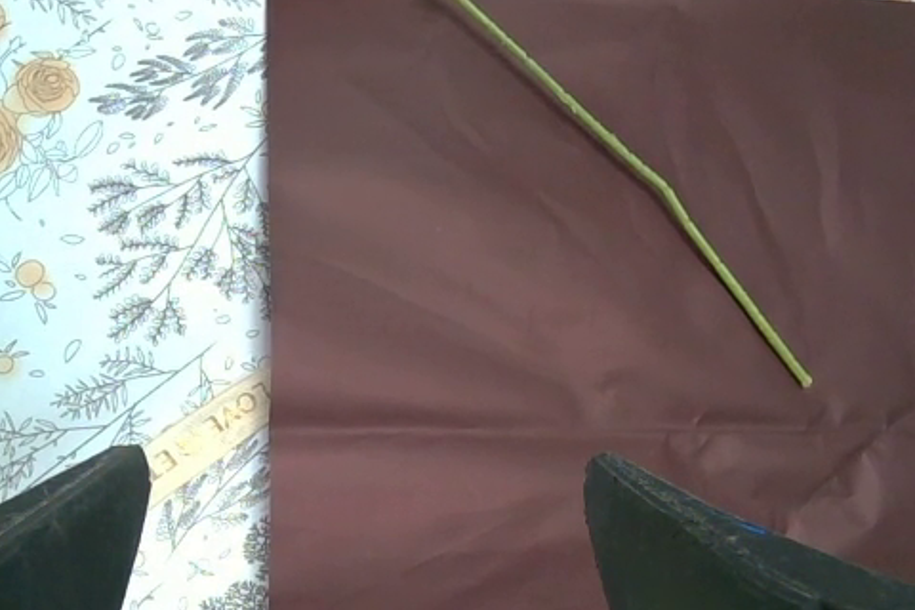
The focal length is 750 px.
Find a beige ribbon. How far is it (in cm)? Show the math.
Pixel: (204, 431)
Edge pixels: (193, 414), (223, 458)
Size in the image = √((223 − 193)² + (458 − 414)²) = 53 px
Physical size ≈ 2.5 cm
Distance from the camera = focal length × physical size / size in the image = 750 × 2.5 / 53 = 35.4 cm
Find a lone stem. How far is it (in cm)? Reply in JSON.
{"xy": [595, 122], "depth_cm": 40.3}
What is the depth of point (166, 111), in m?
0.354
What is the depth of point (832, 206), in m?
0.445
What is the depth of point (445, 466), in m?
0.372
